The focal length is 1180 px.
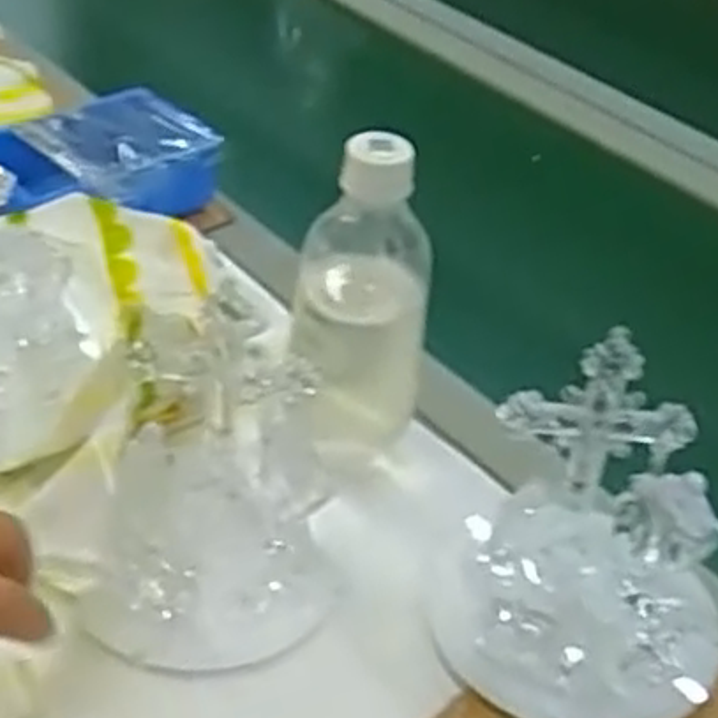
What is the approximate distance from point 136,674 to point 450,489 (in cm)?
18.8

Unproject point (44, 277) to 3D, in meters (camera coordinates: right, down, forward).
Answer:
(-0.158, -0.041, 0.591)

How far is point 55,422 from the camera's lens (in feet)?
1.88

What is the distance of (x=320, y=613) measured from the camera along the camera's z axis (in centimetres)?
52.8

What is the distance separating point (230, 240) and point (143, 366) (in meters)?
0.28

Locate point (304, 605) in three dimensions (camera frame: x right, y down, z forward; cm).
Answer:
(-2.4, 10.9, 52.9)

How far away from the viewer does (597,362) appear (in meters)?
0.50

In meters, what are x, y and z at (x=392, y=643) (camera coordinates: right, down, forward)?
(0.015, 0.123, 0.520)

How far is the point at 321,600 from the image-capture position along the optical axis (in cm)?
53.3

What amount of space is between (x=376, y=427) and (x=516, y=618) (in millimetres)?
128

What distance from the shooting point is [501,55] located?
1.10 meters

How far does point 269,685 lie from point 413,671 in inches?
2.43

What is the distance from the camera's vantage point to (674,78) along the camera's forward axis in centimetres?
122.8

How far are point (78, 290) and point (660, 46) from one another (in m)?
0.81

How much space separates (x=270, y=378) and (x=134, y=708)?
14.9 cm

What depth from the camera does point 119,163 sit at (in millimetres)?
735

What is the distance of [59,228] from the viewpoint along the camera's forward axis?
65.5 cm

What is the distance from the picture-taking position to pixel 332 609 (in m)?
0.53
